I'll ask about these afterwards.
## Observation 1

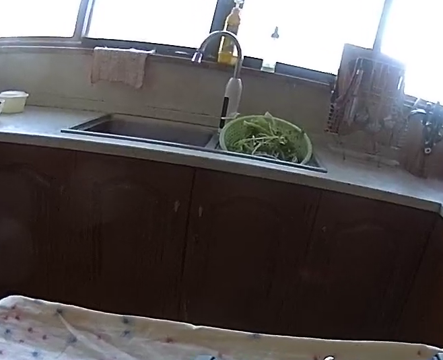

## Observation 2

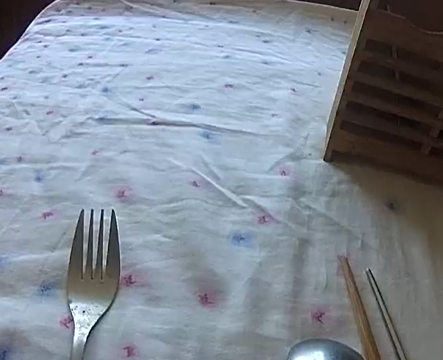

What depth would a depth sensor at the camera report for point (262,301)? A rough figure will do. roughly 0.2 m
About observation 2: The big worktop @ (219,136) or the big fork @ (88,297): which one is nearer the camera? the big fork
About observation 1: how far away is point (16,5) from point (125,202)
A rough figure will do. roughly 1.4 m
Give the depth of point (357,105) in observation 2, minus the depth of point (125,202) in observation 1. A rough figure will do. -0.9 m
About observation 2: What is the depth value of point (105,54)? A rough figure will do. roughly 0.4 m
